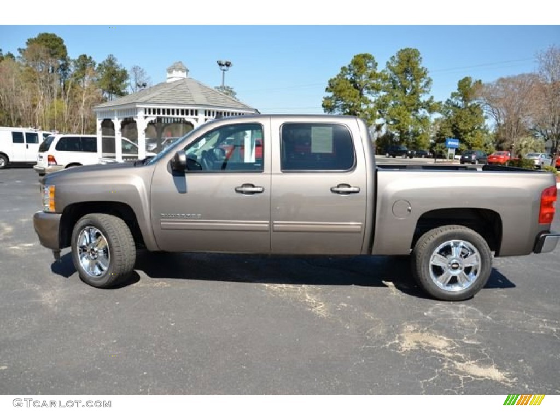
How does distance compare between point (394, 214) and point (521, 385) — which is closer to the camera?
point (521, 385)

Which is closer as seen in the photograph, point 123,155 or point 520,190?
point 520,190

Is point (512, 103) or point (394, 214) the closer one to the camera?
point (394, 214)

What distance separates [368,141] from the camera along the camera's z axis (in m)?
4.39

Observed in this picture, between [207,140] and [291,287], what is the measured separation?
1.85 meters

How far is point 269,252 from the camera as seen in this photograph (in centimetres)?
449

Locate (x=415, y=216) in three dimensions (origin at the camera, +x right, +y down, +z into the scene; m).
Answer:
(1.35, 0.07, 4.26)

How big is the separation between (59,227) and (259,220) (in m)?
2.18

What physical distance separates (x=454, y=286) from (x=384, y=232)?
961mm

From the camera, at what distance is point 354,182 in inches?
168

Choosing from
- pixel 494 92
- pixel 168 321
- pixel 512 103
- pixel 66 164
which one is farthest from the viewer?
pixel 494 92

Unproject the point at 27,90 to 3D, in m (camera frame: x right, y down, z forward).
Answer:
(-22.29, -10.53, 37.75)

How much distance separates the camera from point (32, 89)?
1571 inches

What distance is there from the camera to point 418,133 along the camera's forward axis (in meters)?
49.3

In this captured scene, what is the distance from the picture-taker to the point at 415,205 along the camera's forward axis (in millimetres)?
4234

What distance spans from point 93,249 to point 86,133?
41.3 m

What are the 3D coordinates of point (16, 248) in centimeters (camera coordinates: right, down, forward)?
(-384, 55, 625)

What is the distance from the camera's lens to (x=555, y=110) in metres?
21.3

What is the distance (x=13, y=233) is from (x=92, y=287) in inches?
140

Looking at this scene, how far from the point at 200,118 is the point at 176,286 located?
1084 centimetres

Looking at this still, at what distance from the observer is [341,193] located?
13.9 feet

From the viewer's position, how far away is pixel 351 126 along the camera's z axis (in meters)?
4.42

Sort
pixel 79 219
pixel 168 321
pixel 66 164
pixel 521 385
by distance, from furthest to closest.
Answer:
pixel 66 164, pixel 79 219, pixel 168 321, pixel 521 385
